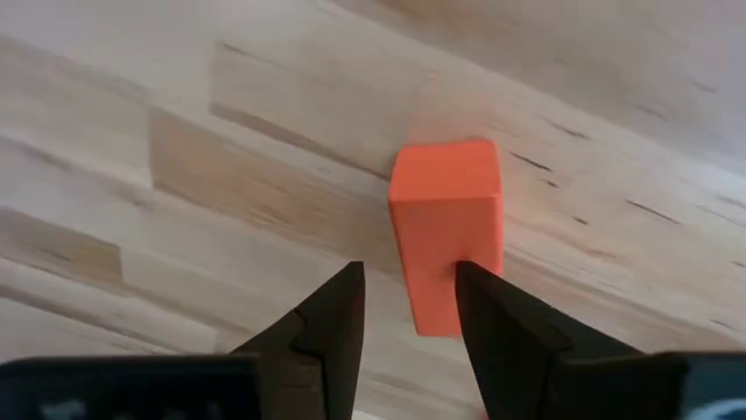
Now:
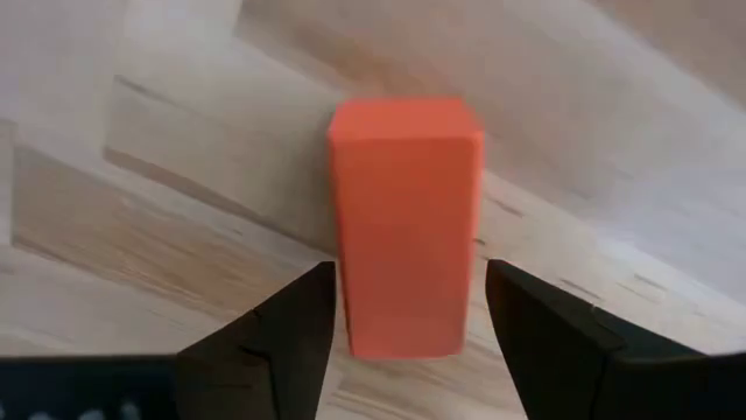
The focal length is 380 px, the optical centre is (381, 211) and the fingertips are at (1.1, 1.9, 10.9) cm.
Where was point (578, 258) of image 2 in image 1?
[652, 183]
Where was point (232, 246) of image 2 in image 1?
[316, 182]
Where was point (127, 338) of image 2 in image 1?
[241, 263]
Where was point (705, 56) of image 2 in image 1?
out of view
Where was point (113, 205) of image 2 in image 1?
[221, 152]
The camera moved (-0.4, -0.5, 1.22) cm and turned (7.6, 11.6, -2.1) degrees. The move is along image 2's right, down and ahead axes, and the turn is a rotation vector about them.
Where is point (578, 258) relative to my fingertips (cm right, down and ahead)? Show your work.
In image 1: (652, 183)
Lens distortion: small
Without the rotation = (652, 183) rotated by (-7.6, -11.6, 2.1) degrees = (549, 241)
Parallax in x = 549 - 578 = -29 px
Pixels from centre = 549 - 381 = 168 px
Depth = (focal length * move right - pixels from centre * move ahead) / parallax = (380 * (-0.4) - 168 * 1.22) / (-29) = (-152 - 204.96) / (-29) = -356.96 / (-29) = 12.3 cm
Right of the camera = (x - centre x) * depth / focal length = (578 - 381) * 12.3 / 380 = 6.4 cm
Down from the camera = (y - centre y) * depth / focal length = (258 - 211) * 12.3 / 380 = 1.5 cm
From the fingertips = (right, down, depth) - fingertips = (6.4, 1.5, 12.3) - (1.1, 1.9, 10.9) = (5.3, -0.4, 1.4) cm
Between the fingers? no
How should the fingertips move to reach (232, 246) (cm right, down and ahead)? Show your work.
In image 1: (316, 182)
Lens distortion: small
Without the rotation = (316, 182) rotated by (-7.6, -11.6, 2.1) degrees = (233, 228)
Parallax in y = 228 - 246 = -18 px
Pixels from centre = 228 - 211 = 17 px
Depth = (focal length * move down - pixels from centre * move ahead) / parallax = (380 * (-0.5) - 17 * 1.22) / (-18) = (-190 - 20.74) / (-18) = -210.74 / (-18) = 11.7 cm
Right of the camera = (x - centre x) * depth / focal length = (232 - 381) * 11.7 / 380 = -4.6 cm
Down from the camera = (y - centre y) * depth / focal length = (246 - 211) * 11.7 / 380 = 1.1 cm
From the fingertips = (right, down, depth) - fingertips = (-4.6, 1.1, 11.7) - (1.1, 1.9, 10.9) = (-5.7, -0.8, 0.8) cm
Between the fingers? no
